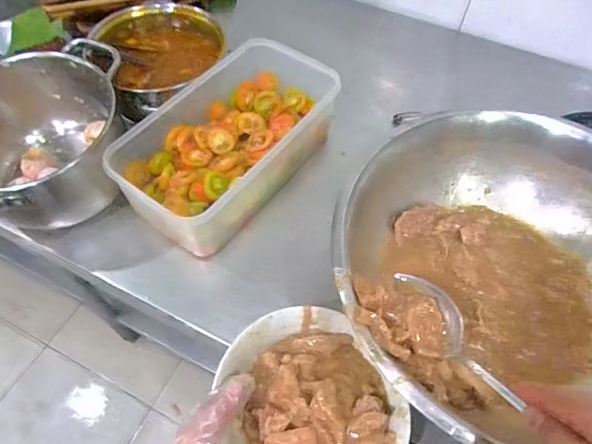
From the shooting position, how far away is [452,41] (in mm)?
799

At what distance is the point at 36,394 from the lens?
1.370 meters

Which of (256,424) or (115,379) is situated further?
(115,379)

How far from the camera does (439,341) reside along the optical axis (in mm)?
345

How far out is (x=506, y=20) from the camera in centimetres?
80.3

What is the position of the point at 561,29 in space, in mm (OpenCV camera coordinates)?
(483, -350, 779)

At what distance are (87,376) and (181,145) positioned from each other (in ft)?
3.849

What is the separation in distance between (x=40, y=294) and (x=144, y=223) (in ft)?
3.801

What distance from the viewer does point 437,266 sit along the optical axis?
49.8cm

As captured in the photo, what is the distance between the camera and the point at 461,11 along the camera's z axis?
81.8 cm

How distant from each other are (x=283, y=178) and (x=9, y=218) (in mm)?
351

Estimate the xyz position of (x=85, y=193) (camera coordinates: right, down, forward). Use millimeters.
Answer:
(-258, -35, 524)

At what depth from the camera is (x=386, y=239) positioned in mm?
503

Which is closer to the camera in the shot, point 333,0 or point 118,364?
point 333,0

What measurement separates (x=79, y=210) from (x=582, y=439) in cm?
54.6

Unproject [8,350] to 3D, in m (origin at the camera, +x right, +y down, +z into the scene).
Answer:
(-0.952, 0.425, 1.417)

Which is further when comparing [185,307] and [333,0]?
[333,0]

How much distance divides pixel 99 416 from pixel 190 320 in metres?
1.102

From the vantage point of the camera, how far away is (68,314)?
1471 mm

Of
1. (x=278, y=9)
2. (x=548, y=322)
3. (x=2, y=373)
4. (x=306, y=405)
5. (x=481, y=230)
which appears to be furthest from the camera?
(x=2, y=373)

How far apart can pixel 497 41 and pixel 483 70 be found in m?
0.101

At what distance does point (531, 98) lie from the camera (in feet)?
2.444

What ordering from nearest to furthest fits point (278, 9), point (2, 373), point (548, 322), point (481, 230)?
1. point (548, 322)
2. point (481, 230)
3. point (278, 9)
4. point (2, 373)
